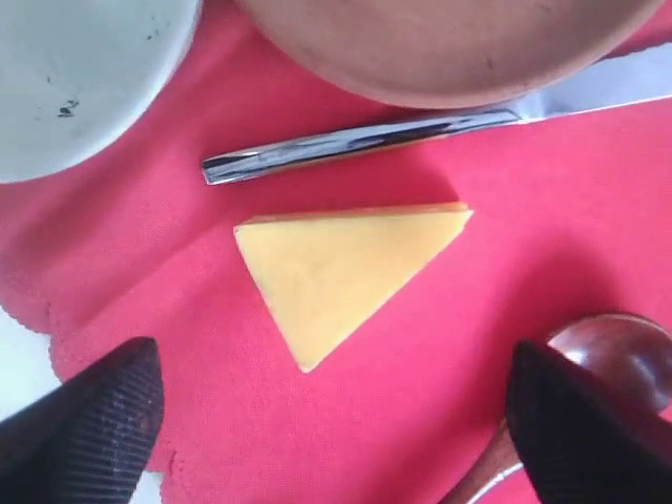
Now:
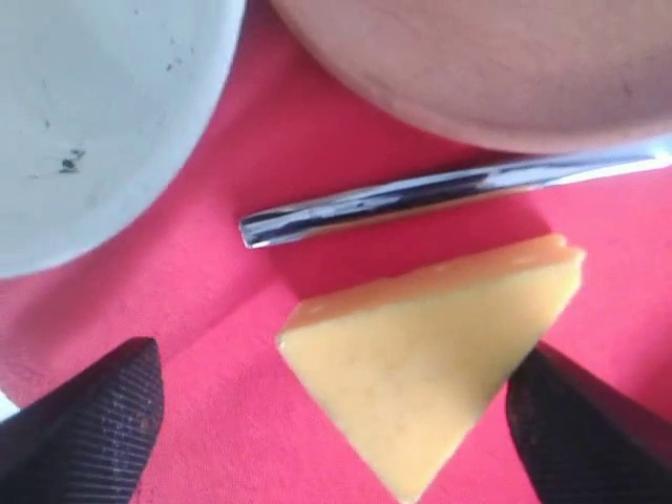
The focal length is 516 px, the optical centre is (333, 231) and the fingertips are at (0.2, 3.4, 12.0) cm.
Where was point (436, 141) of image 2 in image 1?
[356, 100]
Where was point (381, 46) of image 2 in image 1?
[312, 25]
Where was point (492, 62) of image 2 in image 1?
[394, 40]
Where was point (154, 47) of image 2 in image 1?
[137, 23]
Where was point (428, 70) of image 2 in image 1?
[347, 44]
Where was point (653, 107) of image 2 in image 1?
[506, 77]
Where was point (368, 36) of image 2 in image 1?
[302, 17]
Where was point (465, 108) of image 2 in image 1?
[373, 73]
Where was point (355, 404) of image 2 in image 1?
[284, 293]
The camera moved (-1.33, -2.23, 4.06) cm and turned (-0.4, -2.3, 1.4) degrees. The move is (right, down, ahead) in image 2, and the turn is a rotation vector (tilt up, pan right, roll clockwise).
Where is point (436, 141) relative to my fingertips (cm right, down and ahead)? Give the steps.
Same point in image 1: (356, 100)
Lens distortion: small
Without the rotation = (356, 100) rotated by (0.4, 2.3, -1.4) degrees = (374, 95)
Shift in x = 374 − 436 = -62 px
Pixels from centre = 374 − 333 = 41 px
Depth = (focal length × move right − pixels from centre × move ahead) / shift = (516 × (-1.33) − 41 × 4.06) / (-62) = (-686.28 − 166.46) / (-62) = -852.74 / (-62) = 13.8 cm
Right of the camera = (x − centre x) × depth / focal length = (436 − 333) × 13.8 / 516 = 2.8 cm
Down from the camera = (y − centre y) × depth / focal length = (141 − 231) × 13.8 / 516 = -2.4 cm
From the fingertips = (right, down, depth) − fingertips = (2.8, -2.4, 13.8) − (0.2, 3.4, 12.0) = (2.6, -5.8, 1.8) cm
Between the fingers? no
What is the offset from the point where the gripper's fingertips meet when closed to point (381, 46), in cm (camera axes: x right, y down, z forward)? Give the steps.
Same point in image 1: (312, 25)
Lens distortion: small
Without the rotation = (312, 25) rotated by (0.4, 2.3, -1.4) degrees = (328, 21)
Shift in x = 328 − 381 = -53 px
Pixels from centre = 328 − 333 = -5 px
Depth = (focal length × move right − pixels from centre × move ahead) / shift = (516 × (-1.33) − (-5) × 4.06) / (-53) = (-686.28 − (-20.3)) / (-53) = -665.98 / (-53) = 12.6 cm
Right of the camera = (x − centre x) × depth / focal length = (381 − 333) × 12.6 / 516 = 1.2 cm
Down from the camera = (y − centre y) × depth / focal length = (46 − 231) × 12.6 / 516 = -4.5 cm
From the fingertips = (right, down, depth) − fingertips = (1.2, -4.5, 12.6) − (0.2, 3.4, 12.0) = (1.0, -7.9, 0.6) cm
Between the fingers? no
